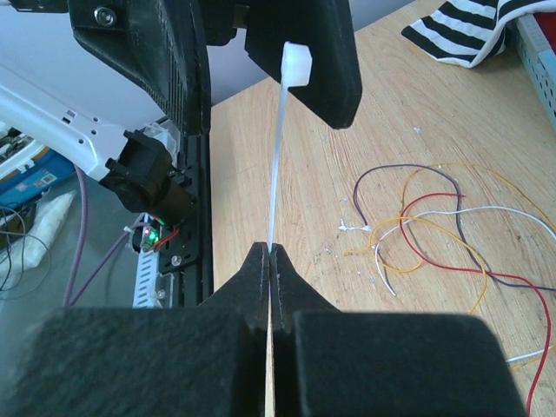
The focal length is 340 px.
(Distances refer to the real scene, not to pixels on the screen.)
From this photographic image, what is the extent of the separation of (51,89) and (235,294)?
41.9 cm

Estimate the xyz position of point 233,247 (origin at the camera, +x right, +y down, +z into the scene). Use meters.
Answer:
(-0.064, 0.050, 0.467)

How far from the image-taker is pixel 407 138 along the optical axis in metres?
0.437

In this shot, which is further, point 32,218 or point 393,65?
point 32,218

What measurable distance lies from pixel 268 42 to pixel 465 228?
304 millimetres

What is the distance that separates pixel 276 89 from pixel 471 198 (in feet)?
1.323

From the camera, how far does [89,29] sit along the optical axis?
4.39 inches

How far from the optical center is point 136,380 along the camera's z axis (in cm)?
3.0

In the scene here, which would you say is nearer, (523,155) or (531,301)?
(531,301)

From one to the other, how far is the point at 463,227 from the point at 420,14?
407 millimetres

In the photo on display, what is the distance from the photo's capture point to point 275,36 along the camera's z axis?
11.7 cm

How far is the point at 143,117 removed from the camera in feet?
2.522

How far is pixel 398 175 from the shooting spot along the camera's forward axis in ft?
1.356

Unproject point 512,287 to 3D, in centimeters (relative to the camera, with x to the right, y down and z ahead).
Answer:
(20.6, 6.8, 29.9)

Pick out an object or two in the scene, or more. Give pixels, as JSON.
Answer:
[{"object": "thin white zip tie", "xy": [276, 164]}]

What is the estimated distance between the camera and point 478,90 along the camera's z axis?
428 mm

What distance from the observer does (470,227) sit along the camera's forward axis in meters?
0.343

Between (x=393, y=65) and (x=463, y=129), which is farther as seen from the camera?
(x=393, y=65)
